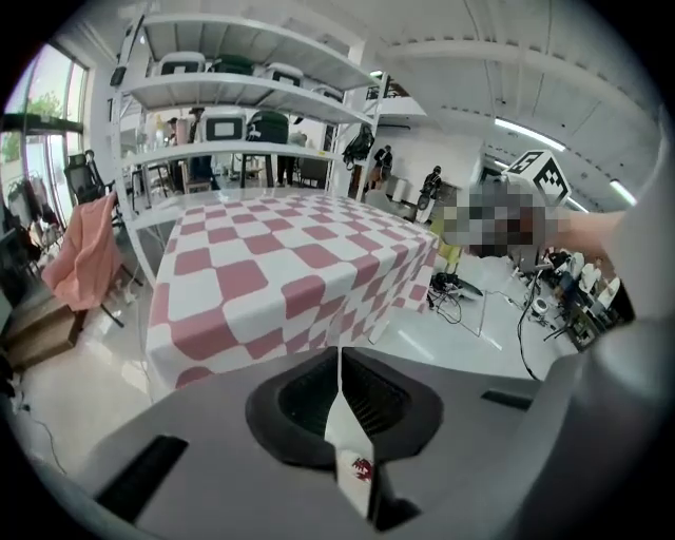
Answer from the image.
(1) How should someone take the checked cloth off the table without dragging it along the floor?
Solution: Lift and fold it inward
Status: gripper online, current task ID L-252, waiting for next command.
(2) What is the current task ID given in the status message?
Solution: The current task ID is L-252.
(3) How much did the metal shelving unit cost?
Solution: The photo can't tell us what the shelving unit cost.
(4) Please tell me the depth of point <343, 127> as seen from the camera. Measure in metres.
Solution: Estimated at 1.50 m.
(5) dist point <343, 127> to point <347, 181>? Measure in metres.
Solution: They're about 0.69 m apart.
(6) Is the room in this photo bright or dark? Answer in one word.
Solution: Bright
